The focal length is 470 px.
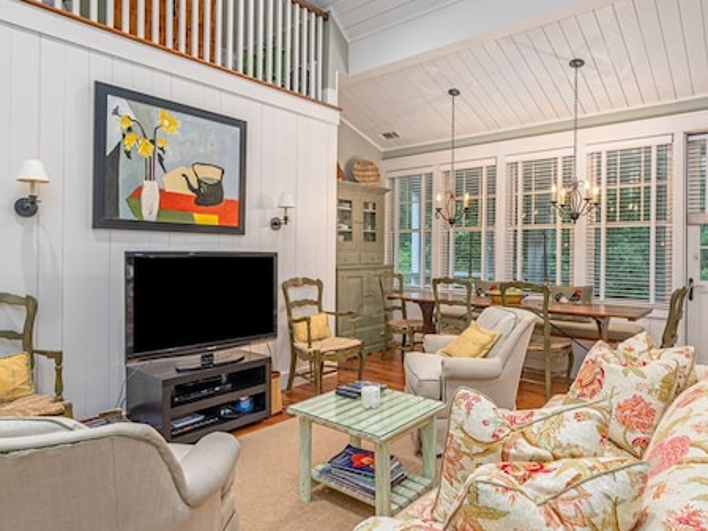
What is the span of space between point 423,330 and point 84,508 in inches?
180

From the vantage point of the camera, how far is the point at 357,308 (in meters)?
5.76

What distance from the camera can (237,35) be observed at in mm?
3965

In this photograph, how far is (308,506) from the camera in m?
2.40

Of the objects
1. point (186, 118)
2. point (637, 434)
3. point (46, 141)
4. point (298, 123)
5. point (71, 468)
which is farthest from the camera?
point (298, 123)

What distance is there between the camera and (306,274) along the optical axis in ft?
14.9

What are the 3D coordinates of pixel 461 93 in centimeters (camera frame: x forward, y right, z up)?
(544, 127, 203)

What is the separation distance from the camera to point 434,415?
239 centimetres

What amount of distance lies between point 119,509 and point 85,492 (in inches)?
4.3

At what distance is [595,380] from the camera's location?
2.02 meters

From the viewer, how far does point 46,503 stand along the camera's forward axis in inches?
46.8

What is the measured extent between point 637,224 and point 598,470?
15.9ft

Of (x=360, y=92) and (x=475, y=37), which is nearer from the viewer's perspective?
(x=475, y=37)

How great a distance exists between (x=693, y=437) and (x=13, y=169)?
3440 mm

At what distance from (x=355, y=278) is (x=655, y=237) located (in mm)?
3349

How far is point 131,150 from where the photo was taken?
3220 mm

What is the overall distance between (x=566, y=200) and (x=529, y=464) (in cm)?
420

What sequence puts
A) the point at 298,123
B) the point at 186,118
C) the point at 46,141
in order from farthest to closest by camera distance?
the point at 298,123 > the point at 186,118 > the point at 46,141

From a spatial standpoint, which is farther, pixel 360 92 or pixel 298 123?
pixel 360 92

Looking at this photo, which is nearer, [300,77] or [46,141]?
[46,141]

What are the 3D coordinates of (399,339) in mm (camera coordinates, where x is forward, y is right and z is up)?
(6573, 652, -1032)

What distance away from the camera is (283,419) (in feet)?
11.8

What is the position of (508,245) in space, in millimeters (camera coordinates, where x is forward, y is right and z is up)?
(6011, 2013, 271)
